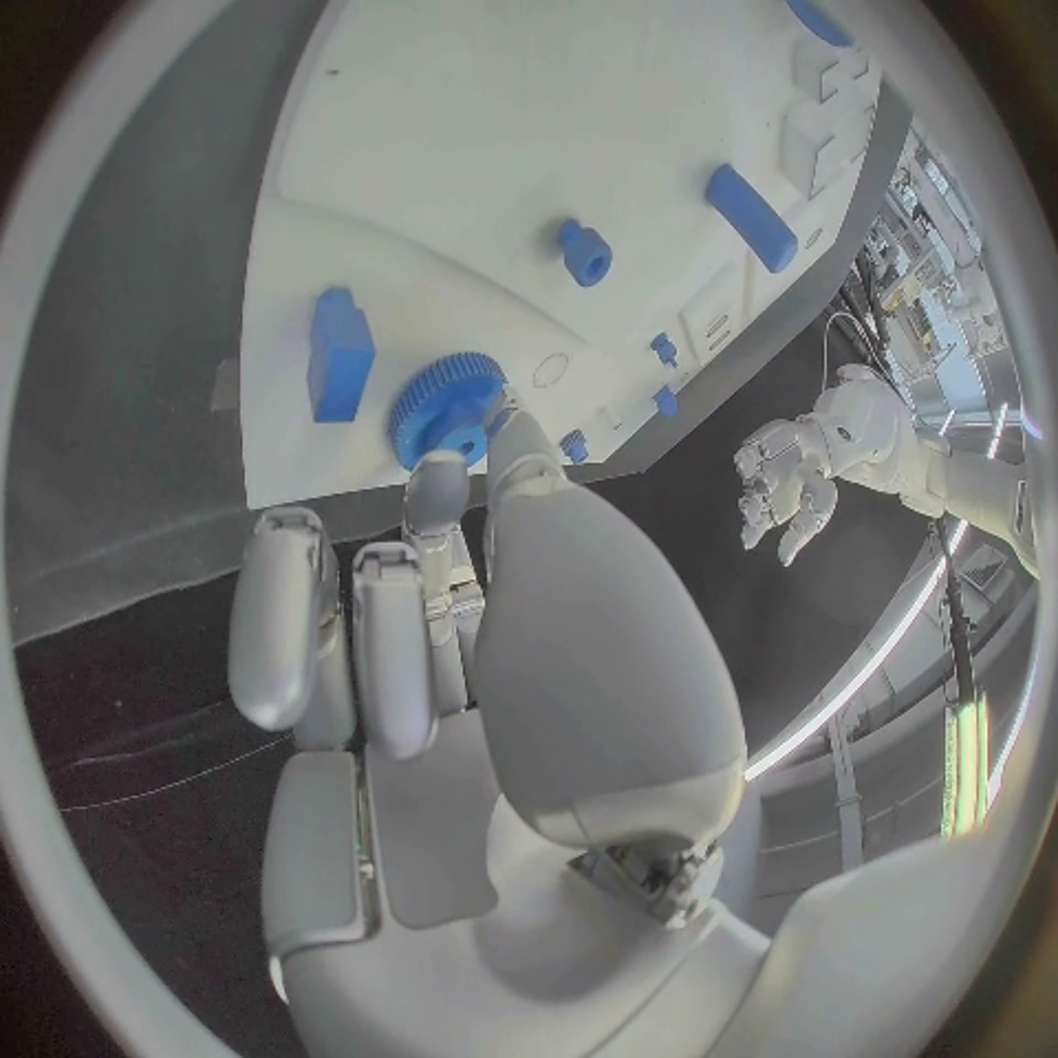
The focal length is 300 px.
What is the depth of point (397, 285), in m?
0.075
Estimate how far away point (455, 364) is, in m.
0.111
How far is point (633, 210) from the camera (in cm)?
7.6
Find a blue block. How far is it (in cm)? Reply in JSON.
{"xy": [336, 355], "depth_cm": 5.7}
